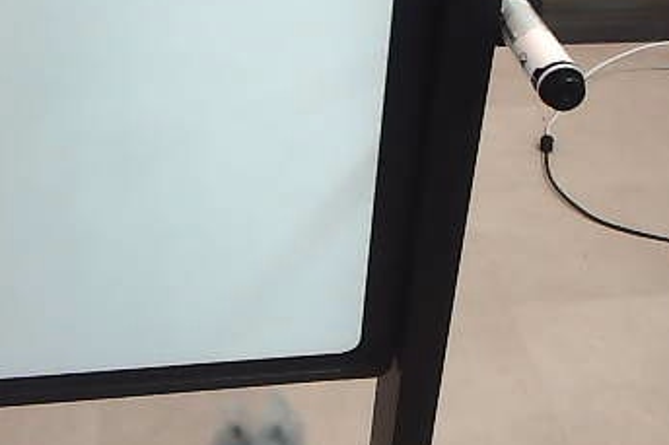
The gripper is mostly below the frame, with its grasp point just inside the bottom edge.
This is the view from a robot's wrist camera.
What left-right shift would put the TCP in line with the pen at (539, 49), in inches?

My estimate is 2.9 inches to the right.

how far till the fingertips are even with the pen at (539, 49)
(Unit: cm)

That'd be 20.1 centimetres.

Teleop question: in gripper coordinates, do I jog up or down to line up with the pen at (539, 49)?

You'd move down.

